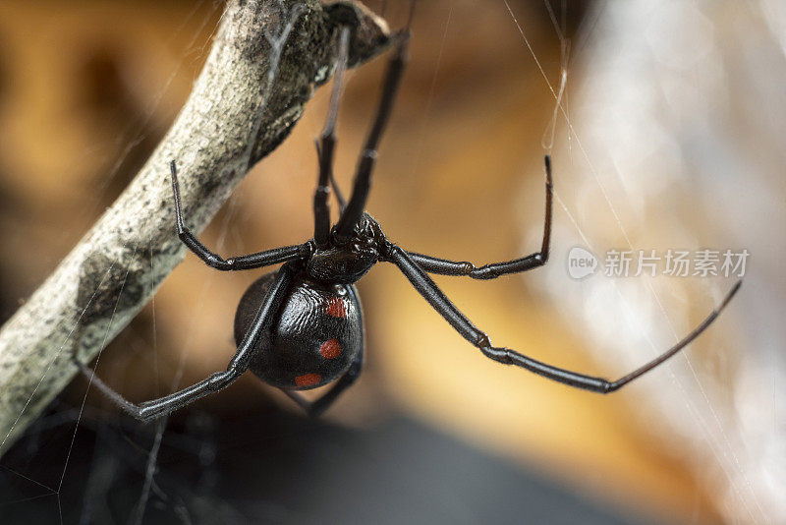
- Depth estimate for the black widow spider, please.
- Roughly 43mm.
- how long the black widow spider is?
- Roughly 39mm.
